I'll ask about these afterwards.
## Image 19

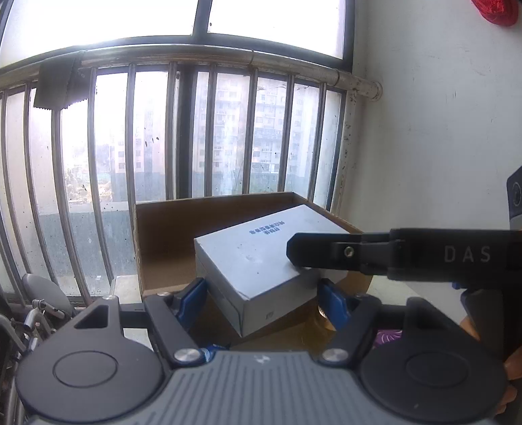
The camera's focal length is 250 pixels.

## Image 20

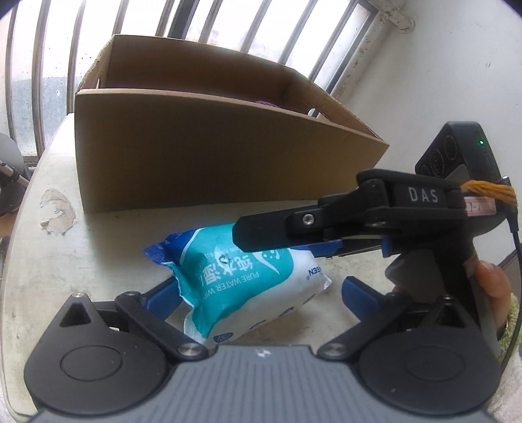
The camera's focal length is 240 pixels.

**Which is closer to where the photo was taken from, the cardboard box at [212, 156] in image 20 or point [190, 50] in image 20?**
The cardboard box at [212, 156] in image 20.

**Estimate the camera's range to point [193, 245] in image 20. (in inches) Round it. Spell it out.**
Six inches.

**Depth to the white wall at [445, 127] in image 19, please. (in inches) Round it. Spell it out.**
Twenty-four inches.

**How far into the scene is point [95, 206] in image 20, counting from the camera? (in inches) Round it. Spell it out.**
Eight inches.

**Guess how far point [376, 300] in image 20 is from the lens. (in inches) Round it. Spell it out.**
Four inches.

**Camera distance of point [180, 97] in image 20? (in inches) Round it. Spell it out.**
Six inches.

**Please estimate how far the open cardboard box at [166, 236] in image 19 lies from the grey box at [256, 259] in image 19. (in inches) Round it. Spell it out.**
Seventeen inches.

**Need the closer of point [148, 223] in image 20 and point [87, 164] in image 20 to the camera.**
Point [87, 164] in image 20.

